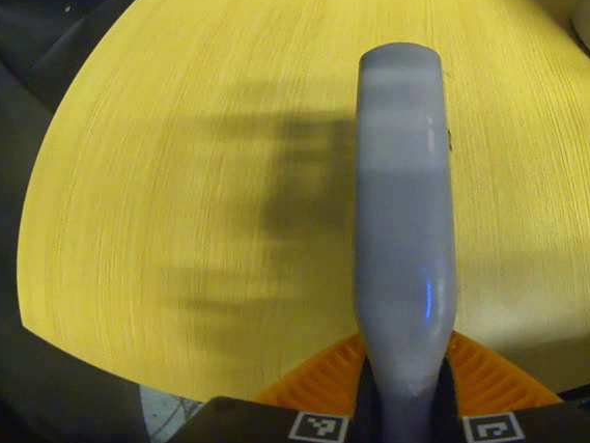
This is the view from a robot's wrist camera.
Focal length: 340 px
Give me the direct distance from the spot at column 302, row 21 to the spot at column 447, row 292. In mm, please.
Around 311 mm.

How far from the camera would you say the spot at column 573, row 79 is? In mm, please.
Around 203 mm.

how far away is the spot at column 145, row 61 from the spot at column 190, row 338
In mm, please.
Around 306 mm.

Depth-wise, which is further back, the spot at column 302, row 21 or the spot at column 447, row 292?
The spot at column 302, row 21.

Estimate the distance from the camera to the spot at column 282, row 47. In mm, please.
Around 269 mm.

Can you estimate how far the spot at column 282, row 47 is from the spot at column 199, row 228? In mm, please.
Around 193 mm.

